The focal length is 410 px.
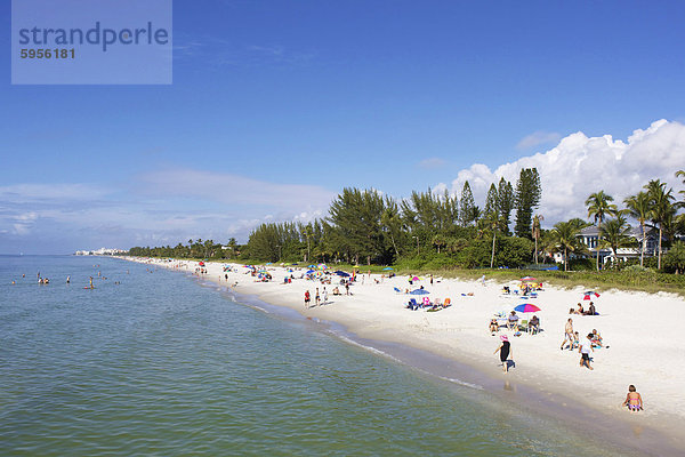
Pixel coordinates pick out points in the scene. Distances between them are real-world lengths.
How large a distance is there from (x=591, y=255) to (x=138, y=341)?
78702mm

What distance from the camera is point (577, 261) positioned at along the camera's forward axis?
6575cm

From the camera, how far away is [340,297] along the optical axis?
4156 cm

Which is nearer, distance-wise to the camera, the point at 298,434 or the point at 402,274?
the point at 298,434

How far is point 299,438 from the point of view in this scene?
12.3 metres

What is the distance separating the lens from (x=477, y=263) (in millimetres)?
61531

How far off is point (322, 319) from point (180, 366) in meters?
14.0

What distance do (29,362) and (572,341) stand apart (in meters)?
26.4

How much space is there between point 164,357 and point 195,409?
8042 millimetres

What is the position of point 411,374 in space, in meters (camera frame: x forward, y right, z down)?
(17.70, 2.97, 6.25)

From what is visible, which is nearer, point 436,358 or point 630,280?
point 436,358

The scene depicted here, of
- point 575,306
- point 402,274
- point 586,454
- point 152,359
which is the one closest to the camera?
point 586,454

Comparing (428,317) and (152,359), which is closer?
(152,359)

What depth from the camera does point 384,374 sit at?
17.9 m

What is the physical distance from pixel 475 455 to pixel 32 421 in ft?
47.0

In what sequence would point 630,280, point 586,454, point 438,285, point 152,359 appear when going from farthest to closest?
point 438,285
point 630,280
point 152,359
point 586,454

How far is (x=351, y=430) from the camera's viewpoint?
1285 cm

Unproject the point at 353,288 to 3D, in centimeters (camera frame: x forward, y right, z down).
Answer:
(4822, 127, 701)

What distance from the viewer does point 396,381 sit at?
1694 cm

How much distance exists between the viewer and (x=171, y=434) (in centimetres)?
1270

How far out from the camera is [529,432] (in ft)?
39.4

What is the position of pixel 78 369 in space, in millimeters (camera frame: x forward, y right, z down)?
(19594, -12563, 6702)

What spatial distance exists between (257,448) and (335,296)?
102 ft
